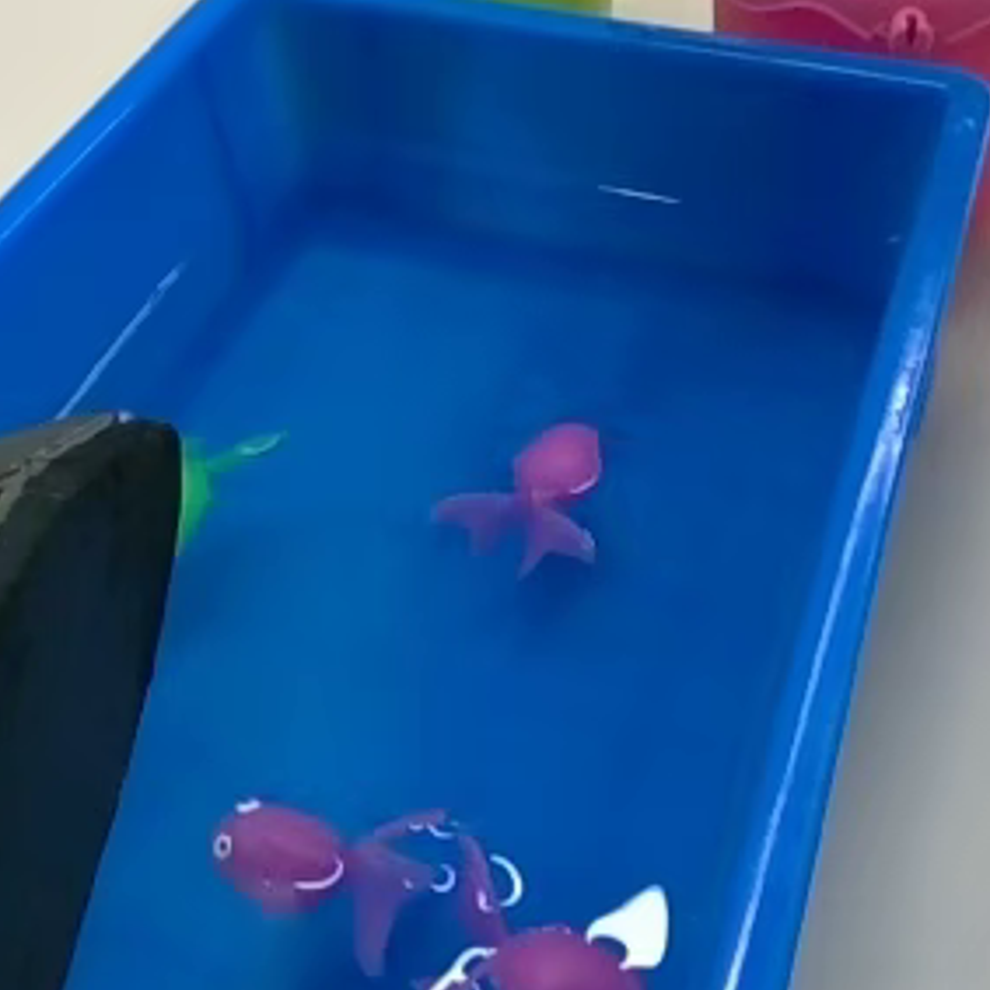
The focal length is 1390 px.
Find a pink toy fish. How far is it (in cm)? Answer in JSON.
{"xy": [285, 858], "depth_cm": 23.8}
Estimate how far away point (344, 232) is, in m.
0.38
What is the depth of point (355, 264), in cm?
36.7
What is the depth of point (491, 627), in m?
0.28
